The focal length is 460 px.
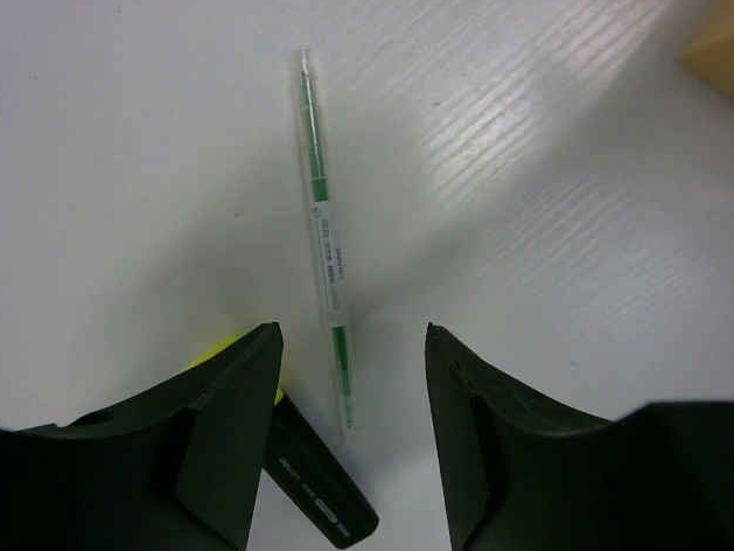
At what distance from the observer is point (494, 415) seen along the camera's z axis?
72 mm

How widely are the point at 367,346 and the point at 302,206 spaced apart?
0.200ft

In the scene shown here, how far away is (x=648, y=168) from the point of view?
0.537 feet

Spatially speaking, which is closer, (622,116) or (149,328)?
(622,116)

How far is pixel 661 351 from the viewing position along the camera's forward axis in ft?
0.586

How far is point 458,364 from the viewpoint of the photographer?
0.104 meters

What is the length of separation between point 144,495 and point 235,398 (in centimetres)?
4.0

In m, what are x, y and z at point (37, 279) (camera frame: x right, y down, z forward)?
(-0.135, 0.002, 0.187)

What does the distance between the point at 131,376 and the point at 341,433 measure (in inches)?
3.65

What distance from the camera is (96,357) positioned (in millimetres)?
193

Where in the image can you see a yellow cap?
(216, 349)

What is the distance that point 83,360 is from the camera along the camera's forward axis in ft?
0.635

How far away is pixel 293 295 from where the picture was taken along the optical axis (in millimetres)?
182

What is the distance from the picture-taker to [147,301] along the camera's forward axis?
0.610 feet

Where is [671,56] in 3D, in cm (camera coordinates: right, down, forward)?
(10.5, -7.5, 15.5)

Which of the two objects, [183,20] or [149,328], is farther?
[149,328]

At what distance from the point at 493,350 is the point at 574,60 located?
11.0 centimetres

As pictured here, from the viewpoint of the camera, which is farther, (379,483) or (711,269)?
(379,483)
